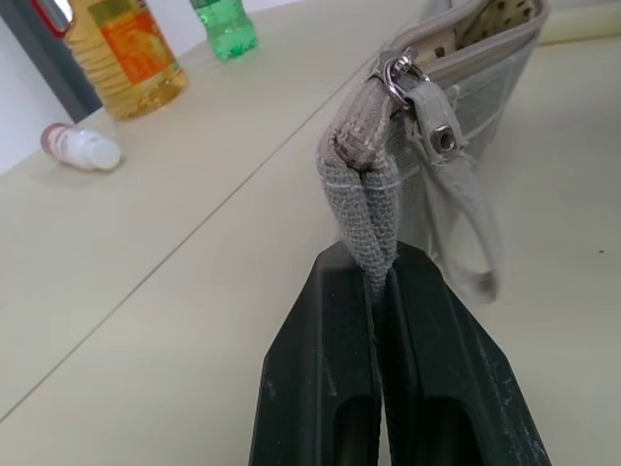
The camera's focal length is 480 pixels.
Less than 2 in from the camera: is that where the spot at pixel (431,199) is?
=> no
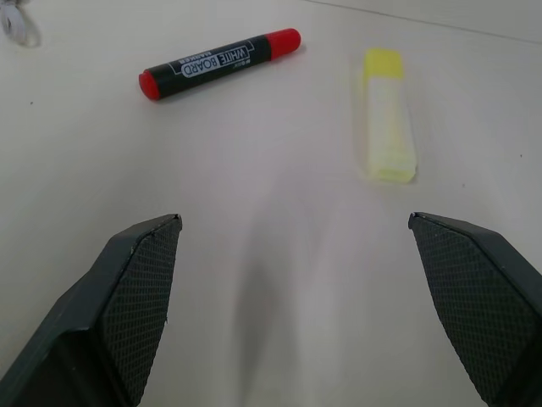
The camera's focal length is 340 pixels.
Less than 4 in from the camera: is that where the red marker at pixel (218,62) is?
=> no
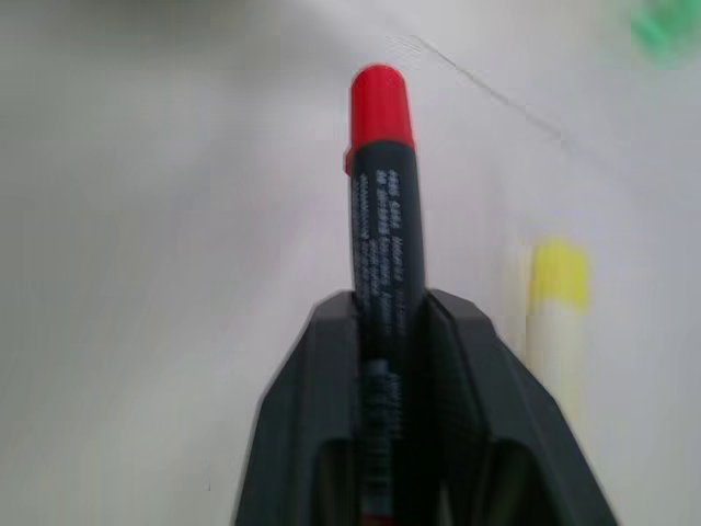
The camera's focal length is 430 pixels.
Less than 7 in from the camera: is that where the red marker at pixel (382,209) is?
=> yes
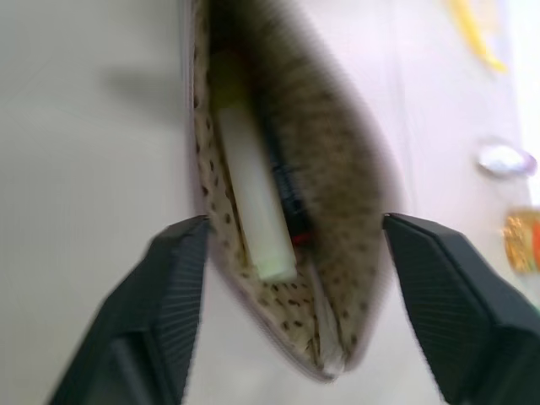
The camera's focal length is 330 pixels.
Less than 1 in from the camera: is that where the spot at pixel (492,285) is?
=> no
